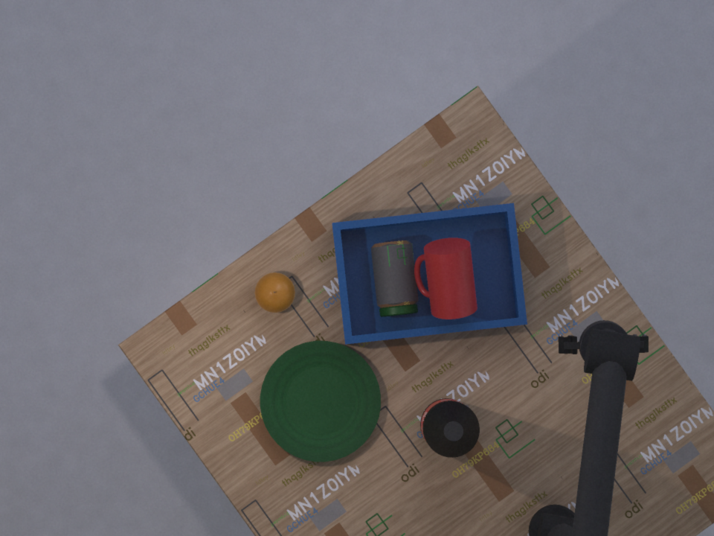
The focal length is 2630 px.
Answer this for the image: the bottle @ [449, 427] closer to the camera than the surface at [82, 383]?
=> Yes
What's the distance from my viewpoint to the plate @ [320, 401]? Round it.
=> 4.4 meters
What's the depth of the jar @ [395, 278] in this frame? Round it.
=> 4.3 meters
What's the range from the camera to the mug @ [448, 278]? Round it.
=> 4.2 meters
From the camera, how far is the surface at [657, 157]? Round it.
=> 5.2 meters
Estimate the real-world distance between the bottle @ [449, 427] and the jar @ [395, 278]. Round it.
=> 0.3 meters
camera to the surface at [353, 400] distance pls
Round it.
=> 4.4 meters
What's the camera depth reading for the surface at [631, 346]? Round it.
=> 3.9 meters
